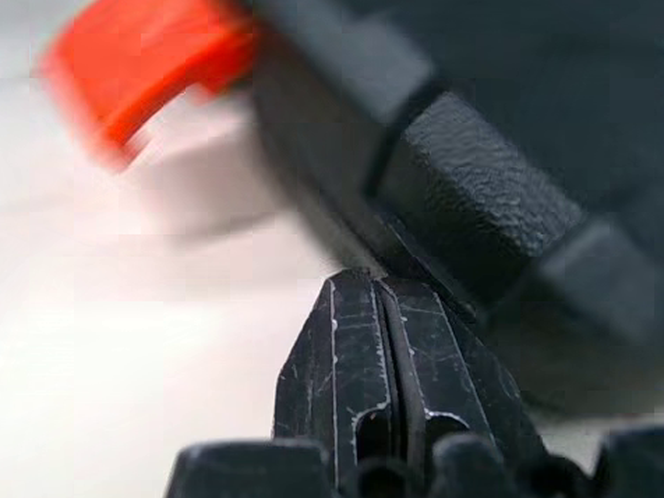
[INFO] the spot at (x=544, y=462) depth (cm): 6.4
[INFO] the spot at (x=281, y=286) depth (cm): 12.9
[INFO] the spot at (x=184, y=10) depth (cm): 10.9
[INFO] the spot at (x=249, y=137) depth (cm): 15.3
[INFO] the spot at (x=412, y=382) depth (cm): 6.6
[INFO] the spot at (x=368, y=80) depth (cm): 9.5
